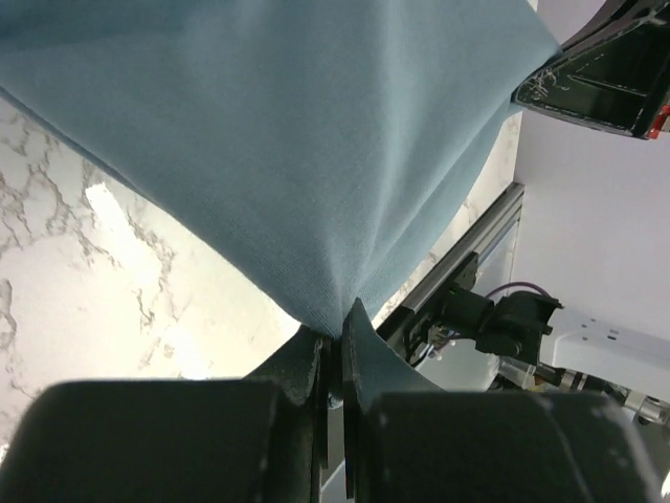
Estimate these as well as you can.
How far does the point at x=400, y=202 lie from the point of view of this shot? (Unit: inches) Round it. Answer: 6
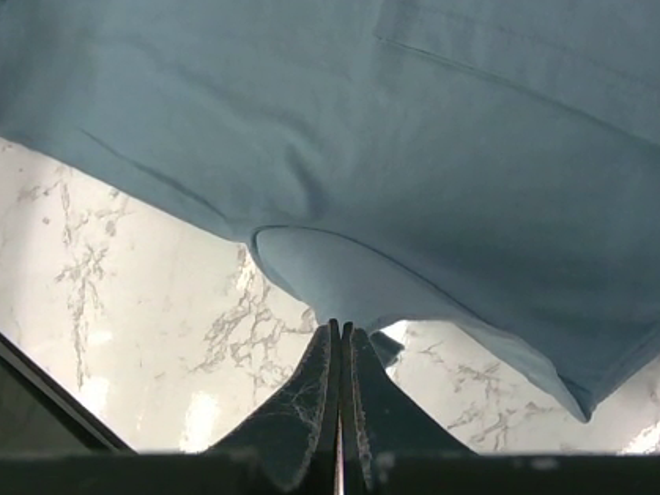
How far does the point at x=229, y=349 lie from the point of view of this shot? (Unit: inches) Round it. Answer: 18
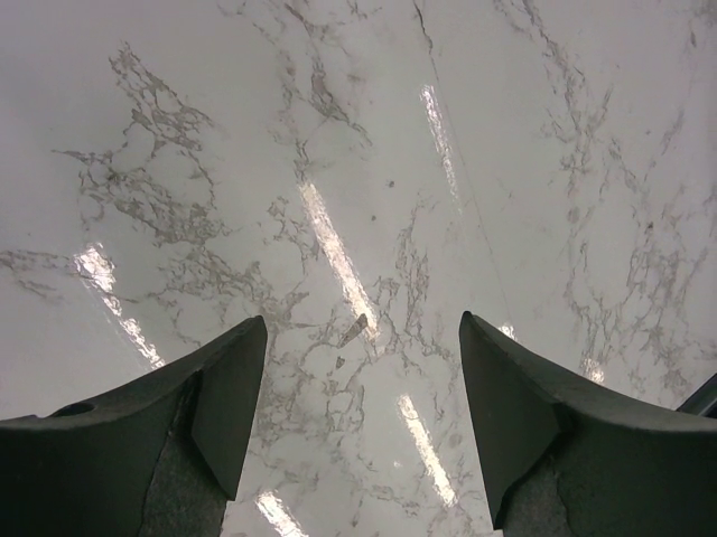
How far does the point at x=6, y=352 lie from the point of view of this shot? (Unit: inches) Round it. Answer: 8
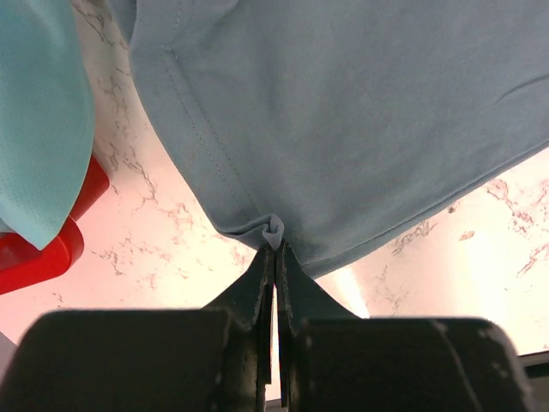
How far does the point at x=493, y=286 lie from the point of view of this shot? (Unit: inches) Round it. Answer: 10
